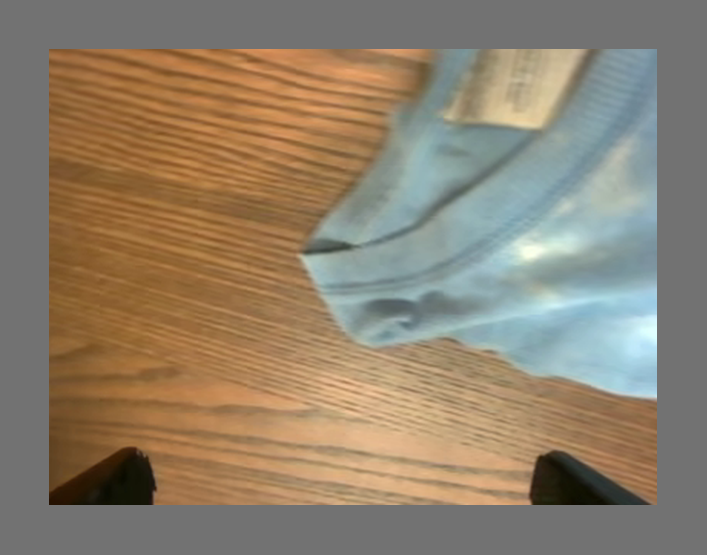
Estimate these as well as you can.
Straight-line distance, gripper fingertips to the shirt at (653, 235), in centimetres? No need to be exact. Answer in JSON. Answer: {"estimate_cm": 15}
